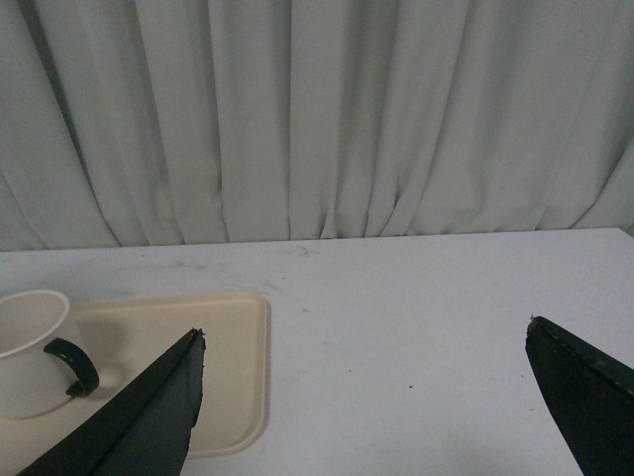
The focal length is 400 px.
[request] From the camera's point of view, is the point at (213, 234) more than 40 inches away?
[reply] No.
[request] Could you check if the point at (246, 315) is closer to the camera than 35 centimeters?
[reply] No.
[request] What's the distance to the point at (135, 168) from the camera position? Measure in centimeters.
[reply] 53.0 centimeters.
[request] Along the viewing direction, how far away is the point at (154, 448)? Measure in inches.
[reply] 2.9 inches.
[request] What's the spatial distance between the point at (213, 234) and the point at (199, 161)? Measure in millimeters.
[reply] 132 millimeters.
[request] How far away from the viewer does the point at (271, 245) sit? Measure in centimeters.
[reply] 63.3 centimeters.
